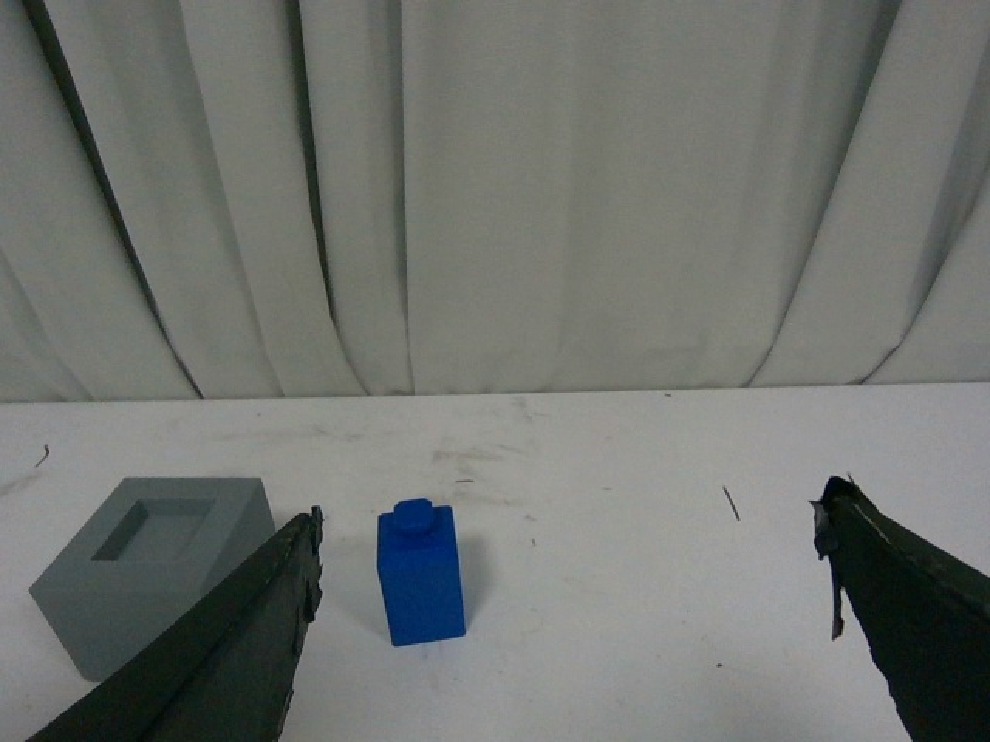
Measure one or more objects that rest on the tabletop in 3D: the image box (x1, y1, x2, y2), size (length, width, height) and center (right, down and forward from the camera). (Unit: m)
blue carton: [377, 498, 466, 646]; [0.044, 0.034, 0.087]; [-0.043, 0.123, 0.363] m

